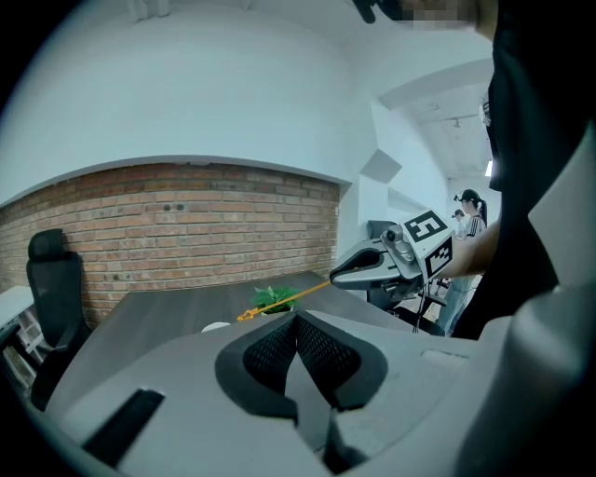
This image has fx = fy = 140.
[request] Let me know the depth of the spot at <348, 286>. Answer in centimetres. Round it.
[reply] 21 centimetres.
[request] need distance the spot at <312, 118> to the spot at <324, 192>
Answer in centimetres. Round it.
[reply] 50 centimetres.
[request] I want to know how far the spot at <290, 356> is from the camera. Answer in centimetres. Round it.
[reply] 9 centimetres.
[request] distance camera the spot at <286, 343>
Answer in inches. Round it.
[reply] 3 inches.
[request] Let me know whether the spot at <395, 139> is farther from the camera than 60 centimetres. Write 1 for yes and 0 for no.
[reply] 1
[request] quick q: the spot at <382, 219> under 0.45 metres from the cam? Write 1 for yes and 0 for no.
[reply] 0
